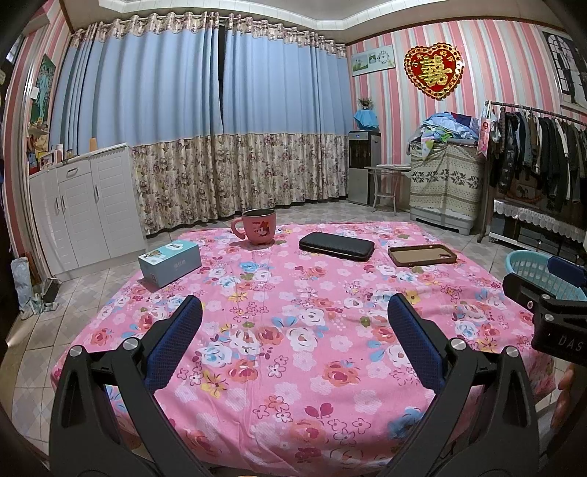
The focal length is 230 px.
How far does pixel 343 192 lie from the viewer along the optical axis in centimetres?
326.0

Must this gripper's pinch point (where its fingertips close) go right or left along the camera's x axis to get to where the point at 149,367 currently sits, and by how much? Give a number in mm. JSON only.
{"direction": "left", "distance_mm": 49}

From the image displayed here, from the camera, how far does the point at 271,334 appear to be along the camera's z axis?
247 mm

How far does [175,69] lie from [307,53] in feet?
5.844

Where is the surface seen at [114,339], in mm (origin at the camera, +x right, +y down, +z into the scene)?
(-234, 139, 201)

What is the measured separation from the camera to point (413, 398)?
141 mm

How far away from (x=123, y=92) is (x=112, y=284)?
1.811 metres

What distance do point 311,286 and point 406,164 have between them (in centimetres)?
284.5

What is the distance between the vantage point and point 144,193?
1.873 m

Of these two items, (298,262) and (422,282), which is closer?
(422,282)

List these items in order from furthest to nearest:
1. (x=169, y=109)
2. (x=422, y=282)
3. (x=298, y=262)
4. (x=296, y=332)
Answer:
1. (x=169, y=109)
2. (x=298, y=262)
3. (x=422, y=282)
4. (x=296, y=332)

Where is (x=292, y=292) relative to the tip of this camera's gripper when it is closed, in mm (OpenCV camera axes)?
(-1, 54, 200)

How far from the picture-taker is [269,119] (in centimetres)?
246.7

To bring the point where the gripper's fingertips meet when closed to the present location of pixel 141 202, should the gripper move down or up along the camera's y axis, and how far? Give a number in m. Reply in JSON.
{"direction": "up", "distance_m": 0.338}

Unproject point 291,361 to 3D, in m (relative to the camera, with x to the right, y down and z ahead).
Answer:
(-0.002, 0.131, 0.207)

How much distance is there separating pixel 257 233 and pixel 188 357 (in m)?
0.333

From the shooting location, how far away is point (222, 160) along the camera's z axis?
226.8cm

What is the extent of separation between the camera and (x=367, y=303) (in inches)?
11.55

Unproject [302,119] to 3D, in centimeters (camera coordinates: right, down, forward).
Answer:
(12.1, -147.4, 267.9)

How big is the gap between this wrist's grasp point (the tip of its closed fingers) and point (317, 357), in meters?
0.127

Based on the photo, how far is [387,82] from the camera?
2.407 m

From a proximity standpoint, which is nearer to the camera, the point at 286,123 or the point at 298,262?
the point at 298,262

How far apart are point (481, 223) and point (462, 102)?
1384 mm

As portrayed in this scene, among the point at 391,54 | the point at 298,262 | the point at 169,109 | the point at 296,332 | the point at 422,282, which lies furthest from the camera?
the point at 391,54

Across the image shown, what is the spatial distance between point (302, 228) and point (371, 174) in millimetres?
2550

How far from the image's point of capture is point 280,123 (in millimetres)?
2546

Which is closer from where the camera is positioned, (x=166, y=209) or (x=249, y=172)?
(x=166, y=209)
